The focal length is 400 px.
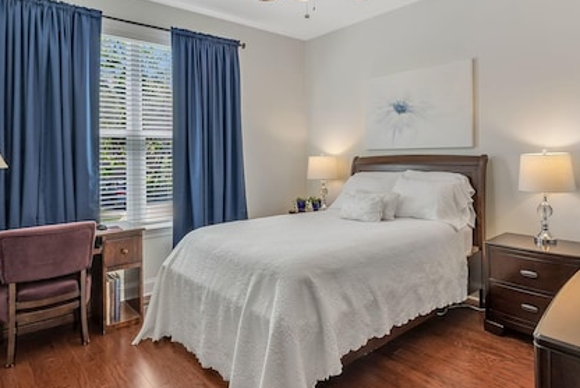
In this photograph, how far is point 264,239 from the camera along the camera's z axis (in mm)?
2523

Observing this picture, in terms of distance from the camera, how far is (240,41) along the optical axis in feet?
14.1

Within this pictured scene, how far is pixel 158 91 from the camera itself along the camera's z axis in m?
3.83

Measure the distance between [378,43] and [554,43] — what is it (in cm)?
170

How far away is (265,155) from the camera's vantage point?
15.0 ft

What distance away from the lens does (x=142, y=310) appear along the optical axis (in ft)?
10.9

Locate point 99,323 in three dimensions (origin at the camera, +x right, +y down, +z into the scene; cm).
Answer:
(-139, 93, 319)

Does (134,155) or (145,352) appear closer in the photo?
(145,352)

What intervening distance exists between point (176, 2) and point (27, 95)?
1553 mm

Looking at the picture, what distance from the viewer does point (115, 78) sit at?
11.8ft

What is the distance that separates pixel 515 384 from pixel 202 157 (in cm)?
308

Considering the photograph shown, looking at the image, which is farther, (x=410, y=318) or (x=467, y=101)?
(x=467, y=101)

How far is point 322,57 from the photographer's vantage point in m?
4.64

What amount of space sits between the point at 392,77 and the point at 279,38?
1.58 m

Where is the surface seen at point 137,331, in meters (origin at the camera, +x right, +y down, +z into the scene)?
(-1.11, 1.00, 3.17)

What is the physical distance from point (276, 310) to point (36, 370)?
1.71 metres

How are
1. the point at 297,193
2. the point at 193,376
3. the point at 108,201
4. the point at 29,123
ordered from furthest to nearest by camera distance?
the point at 297,193 > the point at 108,201 > the point at 29,123 > the point at 193,376

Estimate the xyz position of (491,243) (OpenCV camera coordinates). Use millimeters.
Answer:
(1465, 352, 2776)

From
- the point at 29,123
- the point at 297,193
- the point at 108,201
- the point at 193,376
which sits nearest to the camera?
the point at 193,376

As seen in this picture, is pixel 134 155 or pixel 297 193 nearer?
pixel 134 155

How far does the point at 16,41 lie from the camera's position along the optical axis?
301 cm

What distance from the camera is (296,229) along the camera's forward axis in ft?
9.25

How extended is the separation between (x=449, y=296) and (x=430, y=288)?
29cm
